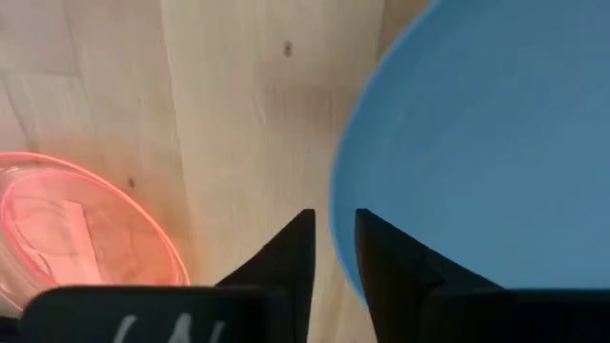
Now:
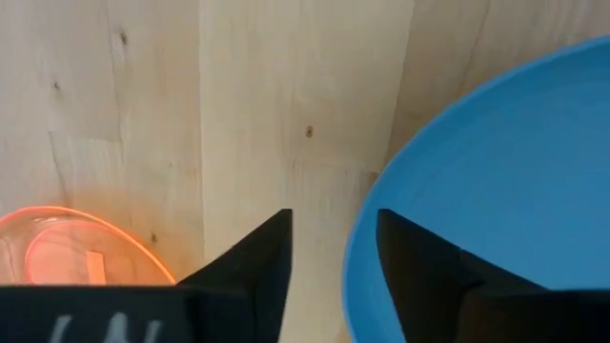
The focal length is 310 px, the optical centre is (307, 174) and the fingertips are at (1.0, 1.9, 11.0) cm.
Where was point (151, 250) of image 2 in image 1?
[131, 196]
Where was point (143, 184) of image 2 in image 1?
[112, 123]
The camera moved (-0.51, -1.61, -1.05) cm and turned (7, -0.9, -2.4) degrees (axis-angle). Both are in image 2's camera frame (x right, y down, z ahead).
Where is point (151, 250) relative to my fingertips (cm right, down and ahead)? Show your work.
Same point in image 1: (131, 196)
Lens distortion: small
Without the rotation = (131, 196) rotated by (-7, 0.9, 2.4) degrees = (133, 227)
Parallax in y = 227 - 250 = -23 px
Pixels from centre = 227 - 174 = 53 px
Depth = (focal length * move down - pixels from centre * move ahead) / parallax = (310 * (-1.61) - 53 * (-1.05)) / (-23) = (-499.1 - (-55.65)) / (-23) = -443.45 / (-23) = 19.3 cm
Right of the camera = (x - centre x) * depth / focal length = (151 - 307) * 19.3 / 310 = -9.7 cm
Down from the camera = (y - centre y) * depth / focal length = (250 - 174) * 19.3 / 310 = 4.7 cm
From the fingertips = (right, down, depth) - fingertips = (-9.7, 4.7, 19.3) - (1.0, 1.9, 11.0) = (-10.7, 2.8, 8.3) cm
If I closed now, would that point be between the fingertips? no
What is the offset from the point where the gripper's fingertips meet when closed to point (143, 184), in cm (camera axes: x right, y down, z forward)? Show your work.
Same point in image 1: (112, 123)
Lens distortion: small
Without the rotation = (112, 123) rotated by (-7, 0.9, 2.4) degrees = (123, 154)
Parallax in y = 154 - 184 = -30 px
Pixels from centre = 154 - 174 = -20 px
Depth = (focal length * move down - pixels from centre * move ahead) / parallax = (310 * (-1.61) - (-20) * (-1.05)) / (-30) = (-499.1 - 21) / (-30) = -520.1 / (-30) = 17.3 cm
Right of the camera = (x - centre x) * depth / focal length = (143 - 307) * 17.3 / 310 = -9.2 cm
Down from the camera = (y - centre y) * depth / focal length = (184 - 174) * 17.3 / 310 = 0.6 cm
From the fingertips = (right, down, depth) - fingertips = (-9.2, 0.6, 17.3) - (1.0, 1.9, 11.0) = (-10.2, -1.3, 6.3) cm
If I closed now, would that point be between the fingertips? no
